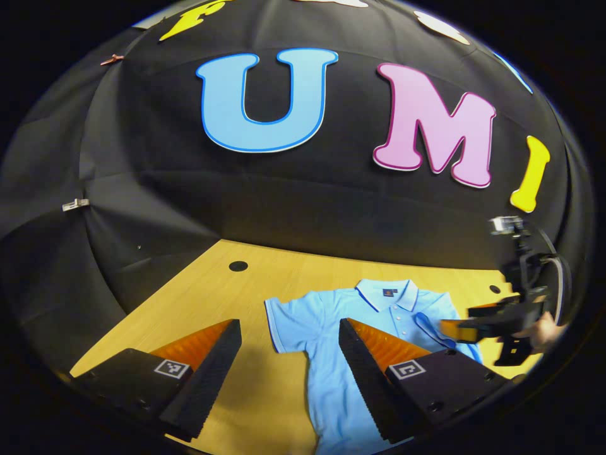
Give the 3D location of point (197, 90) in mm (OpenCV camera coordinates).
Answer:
(-247, -382, 332)

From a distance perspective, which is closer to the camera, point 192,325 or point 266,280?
point 192,325

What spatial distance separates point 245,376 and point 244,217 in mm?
456

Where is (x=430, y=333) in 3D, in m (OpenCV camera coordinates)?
(0.267, 0.242, 0.298)

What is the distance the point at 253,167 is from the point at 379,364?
1.531 ft

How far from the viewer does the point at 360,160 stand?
15.90 inches

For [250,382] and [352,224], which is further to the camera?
[352,224]

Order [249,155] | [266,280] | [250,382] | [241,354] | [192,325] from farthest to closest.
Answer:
[266,280]
[249,155]
[192,325]
[241,354]
[250,382]

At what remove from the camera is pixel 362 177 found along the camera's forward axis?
16.85 inches

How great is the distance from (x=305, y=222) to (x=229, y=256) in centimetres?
26.0

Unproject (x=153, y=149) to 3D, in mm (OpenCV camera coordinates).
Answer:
(-423, -259, 420)

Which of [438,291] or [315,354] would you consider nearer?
[315,354]

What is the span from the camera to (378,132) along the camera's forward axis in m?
0.360

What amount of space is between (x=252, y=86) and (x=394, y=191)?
1.379 ft

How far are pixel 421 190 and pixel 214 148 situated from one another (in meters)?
0.506

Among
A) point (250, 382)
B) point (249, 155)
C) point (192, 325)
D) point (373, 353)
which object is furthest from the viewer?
point (249, 155)

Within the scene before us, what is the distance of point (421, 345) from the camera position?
27.7 centimetres

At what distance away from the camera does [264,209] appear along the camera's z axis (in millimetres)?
528

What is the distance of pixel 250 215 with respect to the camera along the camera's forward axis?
55.0cm

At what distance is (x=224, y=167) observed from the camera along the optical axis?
0.450m

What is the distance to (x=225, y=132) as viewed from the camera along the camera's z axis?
0.389 metres

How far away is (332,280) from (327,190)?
261 millimetres

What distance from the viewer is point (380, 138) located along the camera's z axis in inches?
14.45
